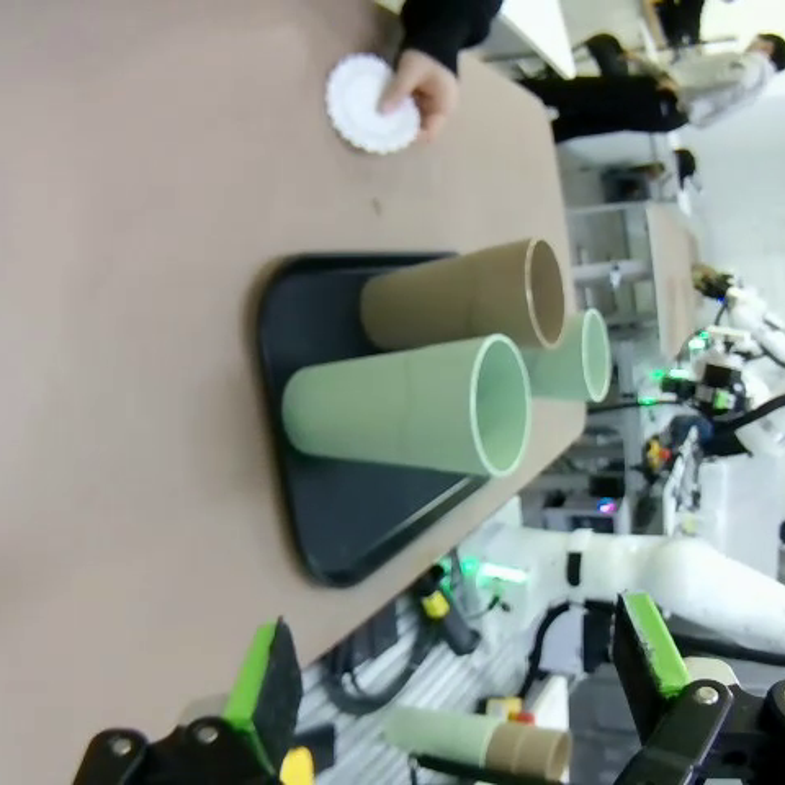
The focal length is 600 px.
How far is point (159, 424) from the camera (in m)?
0.340
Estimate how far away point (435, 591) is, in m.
0.800
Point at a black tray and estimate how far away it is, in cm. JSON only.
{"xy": [357, 514], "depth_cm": 49.3}
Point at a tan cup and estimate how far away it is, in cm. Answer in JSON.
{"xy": [506, 290], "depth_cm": 41.9}
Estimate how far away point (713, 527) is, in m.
2.189
